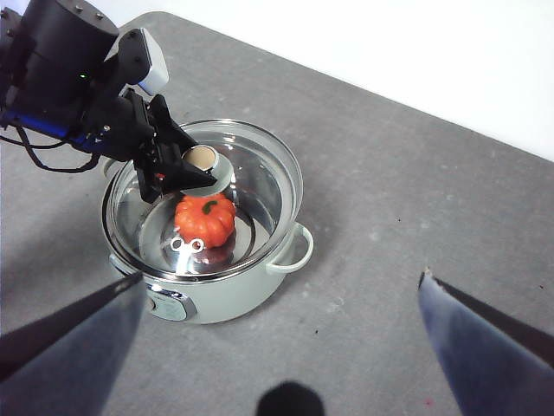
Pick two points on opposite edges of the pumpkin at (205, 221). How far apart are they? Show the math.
True size ≈ 7.8 cm
Edge pixels: (174, 221), (234, 221)
Size in the image = 234 - 174 = 60 px
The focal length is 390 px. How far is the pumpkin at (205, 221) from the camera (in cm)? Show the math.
Depth = focal length × true size / size in the image = 390 × 7.8 / 60 = 50.7 cm
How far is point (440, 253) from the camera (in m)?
0.608
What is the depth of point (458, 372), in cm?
10.7
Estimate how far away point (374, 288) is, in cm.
56.8
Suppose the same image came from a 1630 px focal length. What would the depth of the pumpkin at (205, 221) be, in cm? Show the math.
Depth = focal length × true size / size in the image = 1630 × 7.8 / 60 = 211.9 cm
